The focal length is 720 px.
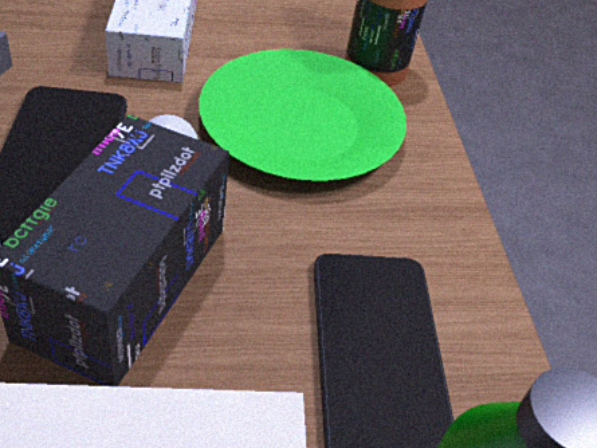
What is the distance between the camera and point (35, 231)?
14.43 inches

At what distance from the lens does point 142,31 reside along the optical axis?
0.551m

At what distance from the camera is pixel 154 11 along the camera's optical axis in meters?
0.572

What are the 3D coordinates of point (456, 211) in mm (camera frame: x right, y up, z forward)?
(112, 9, 521)

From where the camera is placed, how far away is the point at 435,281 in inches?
18.65

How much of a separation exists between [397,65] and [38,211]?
0.337m

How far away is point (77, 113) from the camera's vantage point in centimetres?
52.9

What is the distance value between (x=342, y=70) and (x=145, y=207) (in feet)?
0.883

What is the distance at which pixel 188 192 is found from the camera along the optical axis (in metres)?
0.399

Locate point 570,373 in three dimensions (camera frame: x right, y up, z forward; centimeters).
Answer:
(8.7, -4.8, 23.7)

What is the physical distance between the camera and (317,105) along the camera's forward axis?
57.9 cm

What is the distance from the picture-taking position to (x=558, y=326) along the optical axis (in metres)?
1.580

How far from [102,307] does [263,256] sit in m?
0.148

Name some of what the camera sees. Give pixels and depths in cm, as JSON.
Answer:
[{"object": "phone", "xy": [378, 368], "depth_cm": 41.3}, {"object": "box", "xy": [153, 16], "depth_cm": 56.7}]
